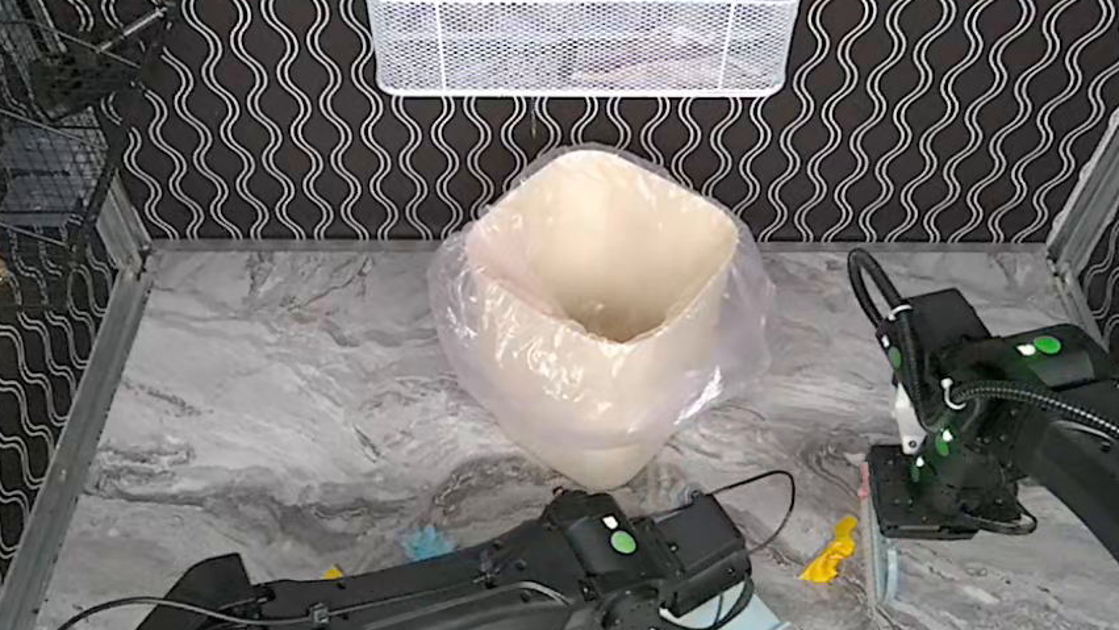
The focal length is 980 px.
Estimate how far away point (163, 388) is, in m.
1.09
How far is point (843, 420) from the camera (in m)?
1.07
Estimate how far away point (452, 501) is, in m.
1.01
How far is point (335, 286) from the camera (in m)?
1.20
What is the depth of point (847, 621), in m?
0.93
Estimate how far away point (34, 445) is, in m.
1.04
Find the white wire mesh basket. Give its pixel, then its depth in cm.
(558, 13), 104.4 cm
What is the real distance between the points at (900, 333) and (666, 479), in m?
0.39
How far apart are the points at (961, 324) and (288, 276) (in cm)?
81.2
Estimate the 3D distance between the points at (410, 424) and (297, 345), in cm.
17.6
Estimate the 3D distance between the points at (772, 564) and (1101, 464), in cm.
46.7
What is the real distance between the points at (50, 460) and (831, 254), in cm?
95.6
